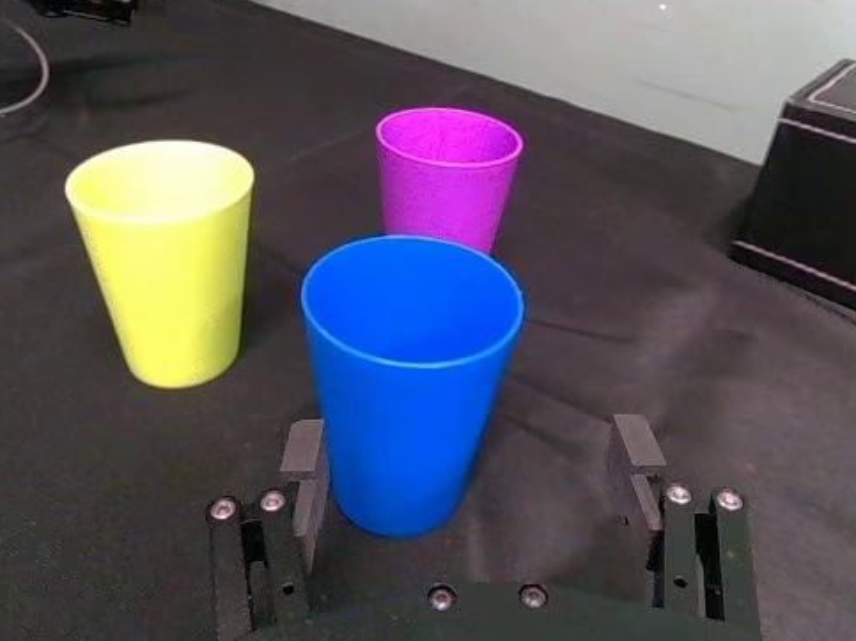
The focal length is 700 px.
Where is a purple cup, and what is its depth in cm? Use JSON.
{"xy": [456, 193], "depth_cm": 28.6}
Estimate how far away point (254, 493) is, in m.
0.23
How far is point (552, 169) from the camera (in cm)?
48.0
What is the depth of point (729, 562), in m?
0.14
